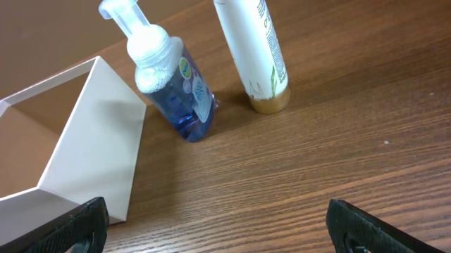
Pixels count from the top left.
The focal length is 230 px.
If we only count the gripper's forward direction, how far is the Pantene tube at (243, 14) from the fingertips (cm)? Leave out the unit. 13.1
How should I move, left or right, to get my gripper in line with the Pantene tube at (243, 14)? right
